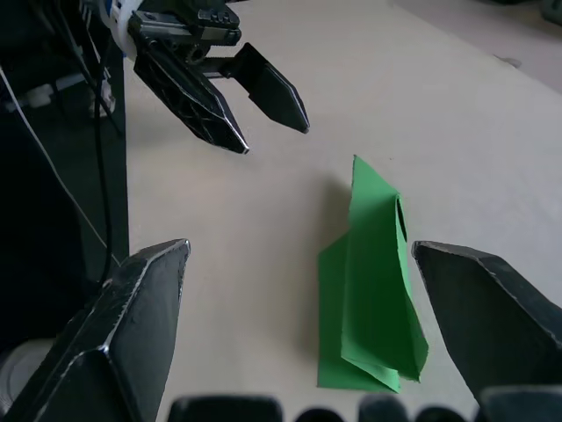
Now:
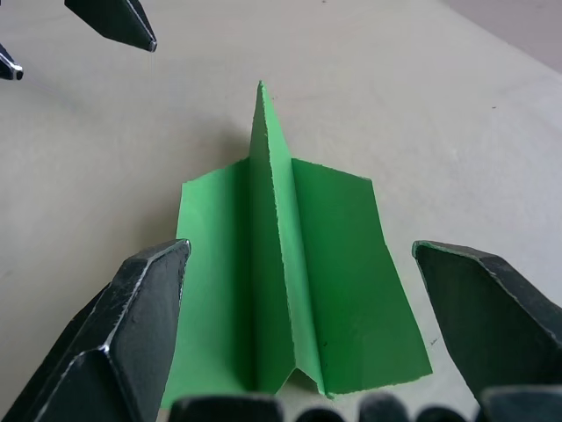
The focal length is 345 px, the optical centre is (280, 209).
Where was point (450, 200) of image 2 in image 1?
[552, 254]
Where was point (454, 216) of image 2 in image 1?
[556, 267]
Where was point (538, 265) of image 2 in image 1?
out of view
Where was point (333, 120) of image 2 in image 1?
[443, 180]
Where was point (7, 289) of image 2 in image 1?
[208, 290]
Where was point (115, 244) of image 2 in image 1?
[281, 265]
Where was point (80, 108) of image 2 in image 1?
[238, 158]
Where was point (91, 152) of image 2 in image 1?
[252, 193]
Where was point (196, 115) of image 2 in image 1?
[329, 169]
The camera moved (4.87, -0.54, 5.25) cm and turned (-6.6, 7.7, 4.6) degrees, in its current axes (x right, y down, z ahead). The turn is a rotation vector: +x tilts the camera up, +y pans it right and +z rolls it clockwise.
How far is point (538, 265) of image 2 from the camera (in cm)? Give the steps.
Same point in image 1: out of view, so can't triangulate
Depth by eye ≈ 14.5 cm
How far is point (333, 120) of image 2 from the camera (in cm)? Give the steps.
Same point in image 1: (443, 180)
Lens distortion: small
With the camera's turn undone = (443, 180) rotated by (6.6, -7.7, -4.6) degrees = (387, 131)
Shift in x = 387 - 333 = 54 px
Pixels from centre = 387 - 280 = 107 px
Depth = (focal length × move right - pixels from centre × move ahead) / shift = (345 × 4.87 - 107 × 5.25) / 54 = (1680.15 - 561.75) / 54 = 1118.4 / 54 = 20.7 cm
